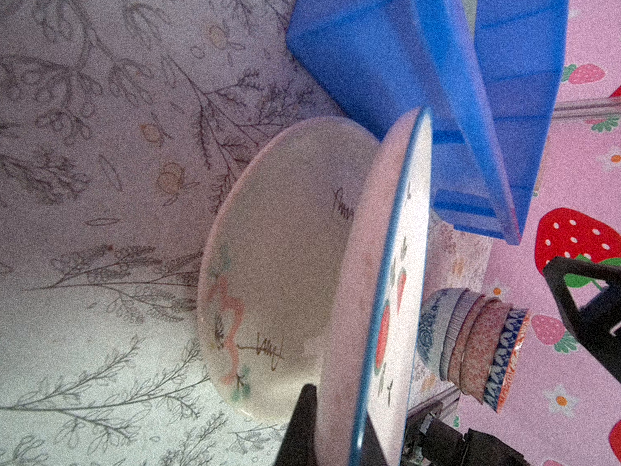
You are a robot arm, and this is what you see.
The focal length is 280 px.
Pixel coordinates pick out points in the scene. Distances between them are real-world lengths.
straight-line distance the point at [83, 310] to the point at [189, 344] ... 52 mm
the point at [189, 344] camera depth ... 155 mm
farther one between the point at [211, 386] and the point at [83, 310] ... the point at [211, 386]
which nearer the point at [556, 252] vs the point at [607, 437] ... the point at [607, 437]
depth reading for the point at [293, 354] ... 203 mm
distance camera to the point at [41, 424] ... 116 mm
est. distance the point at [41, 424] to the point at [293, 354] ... 129 mm
